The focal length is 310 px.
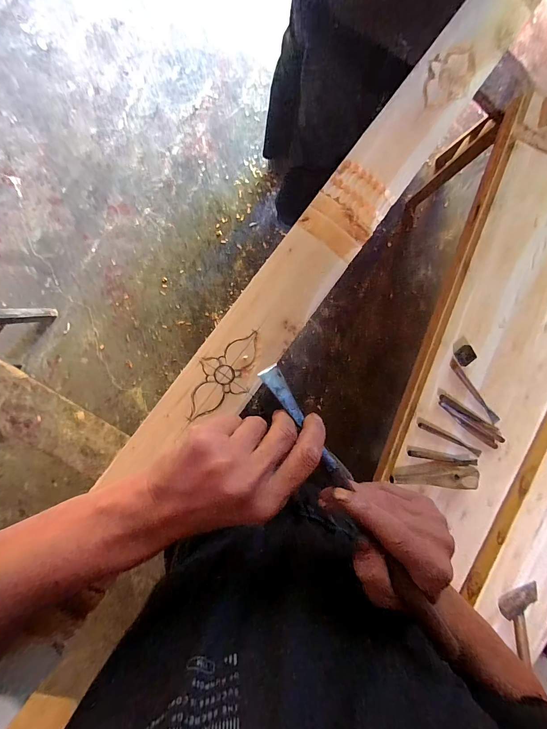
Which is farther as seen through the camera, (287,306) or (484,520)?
(484,520)

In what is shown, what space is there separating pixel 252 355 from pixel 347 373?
4.113 feet

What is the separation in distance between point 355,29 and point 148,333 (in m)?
1.14

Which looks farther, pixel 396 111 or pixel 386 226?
pixel 386 226

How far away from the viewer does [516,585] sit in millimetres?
1088

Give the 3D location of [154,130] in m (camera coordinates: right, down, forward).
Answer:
(-0.490, -0.964, 1.351)

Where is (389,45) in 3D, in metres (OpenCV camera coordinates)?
(0.192, -0.521, 0.529)

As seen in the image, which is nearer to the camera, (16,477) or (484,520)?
(484,520)

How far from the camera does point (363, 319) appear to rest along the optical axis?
1485 millimetres

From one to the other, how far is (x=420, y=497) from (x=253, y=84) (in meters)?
1.78

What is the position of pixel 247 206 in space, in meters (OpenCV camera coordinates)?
(-0.111, -0.685, 1.391)

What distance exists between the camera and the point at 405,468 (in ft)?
3.07

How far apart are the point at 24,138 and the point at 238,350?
160.4 centimetres

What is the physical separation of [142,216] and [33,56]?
0.71 meters

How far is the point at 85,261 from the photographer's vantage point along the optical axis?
4.277 feet

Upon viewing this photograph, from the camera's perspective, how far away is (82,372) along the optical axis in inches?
51.87

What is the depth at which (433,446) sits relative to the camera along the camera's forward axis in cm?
94.9

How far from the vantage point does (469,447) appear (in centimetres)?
98.3

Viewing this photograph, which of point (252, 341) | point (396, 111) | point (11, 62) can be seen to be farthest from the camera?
point (11, 62)

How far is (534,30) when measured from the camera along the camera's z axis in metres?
1.63

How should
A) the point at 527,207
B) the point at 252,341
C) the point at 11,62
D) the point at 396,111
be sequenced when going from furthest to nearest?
the point at 11,62, the point at 527,207, the point at 396,111, the point at 252,341

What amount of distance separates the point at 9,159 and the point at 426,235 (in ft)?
5.95

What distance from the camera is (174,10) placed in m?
1.39
